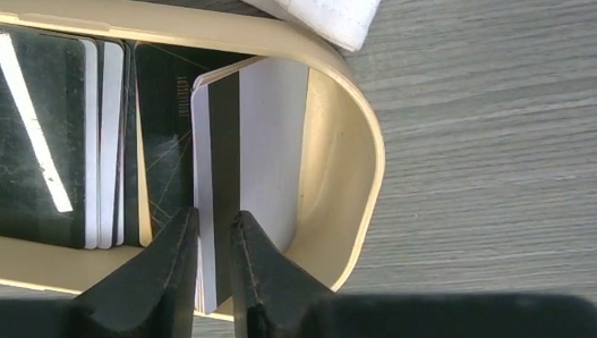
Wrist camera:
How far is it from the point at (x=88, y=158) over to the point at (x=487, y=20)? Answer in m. approximately 0.140 m
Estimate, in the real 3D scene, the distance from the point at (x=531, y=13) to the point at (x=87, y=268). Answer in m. approximately 0.176 m
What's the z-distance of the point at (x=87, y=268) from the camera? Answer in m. approximately 0.171 m
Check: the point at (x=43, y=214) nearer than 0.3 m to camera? yes
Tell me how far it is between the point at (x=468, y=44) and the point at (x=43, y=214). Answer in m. approximately 0.160 m
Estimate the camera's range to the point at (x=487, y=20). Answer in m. approximately 0.171 m
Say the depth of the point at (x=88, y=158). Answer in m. approximately 0.155 m
